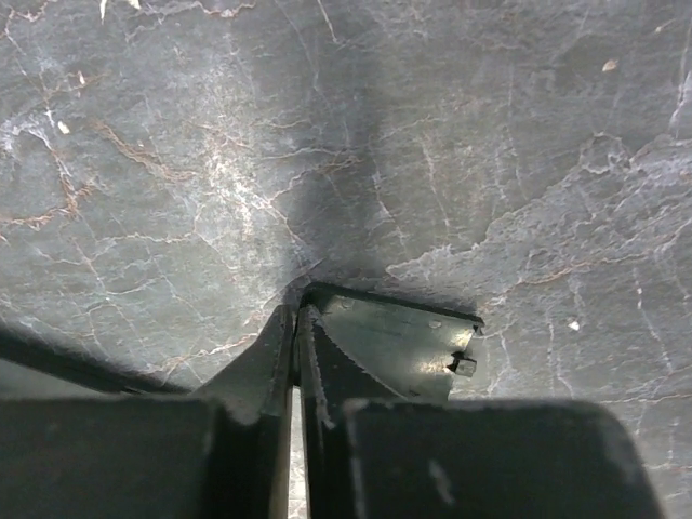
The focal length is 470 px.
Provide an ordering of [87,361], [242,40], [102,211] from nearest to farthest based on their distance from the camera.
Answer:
1. [242,40]
2. [102,211]
3. [87,361]

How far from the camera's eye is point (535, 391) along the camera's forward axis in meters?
0.16

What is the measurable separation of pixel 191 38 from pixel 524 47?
84 millimetres

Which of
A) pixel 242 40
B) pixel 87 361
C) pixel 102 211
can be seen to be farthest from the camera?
pixel 87 361

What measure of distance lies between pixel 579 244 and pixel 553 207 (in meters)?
0.01

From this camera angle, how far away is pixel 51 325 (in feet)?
0.52

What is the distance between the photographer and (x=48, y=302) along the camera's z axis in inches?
6.04

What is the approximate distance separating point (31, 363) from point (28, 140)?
7.8 cm

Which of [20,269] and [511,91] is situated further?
[20,269]

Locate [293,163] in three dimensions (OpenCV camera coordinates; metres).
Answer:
(-0.015, -0.027, 0.132)

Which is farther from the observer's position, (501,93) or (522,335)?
(522,335)

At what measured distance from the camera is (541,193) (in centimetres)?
13.5

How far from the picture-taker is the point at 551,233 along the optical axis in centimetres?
14.0

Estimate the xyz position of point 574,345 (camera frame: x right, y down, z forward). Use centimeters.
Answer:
(7.2, 2.7, 15.6)

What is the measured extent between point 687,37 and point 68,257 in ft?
0.60

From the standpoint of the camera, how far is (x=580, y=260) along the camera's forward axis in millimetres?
143

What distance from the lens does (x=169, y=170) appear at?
13.3 centimetres

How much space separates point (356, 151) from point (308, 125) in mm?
15

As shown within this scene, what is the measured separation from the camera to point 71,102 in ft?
0.41

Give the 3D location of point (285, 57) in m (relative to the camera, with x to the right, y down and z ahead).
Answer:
(-0.016, -0.052, 0.120)

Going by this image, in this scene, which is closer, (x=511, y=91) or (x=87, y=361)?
(x=511, y=91)

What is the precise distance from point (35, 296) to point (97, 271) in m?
0.03

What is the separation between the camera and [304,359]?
9.9 cm
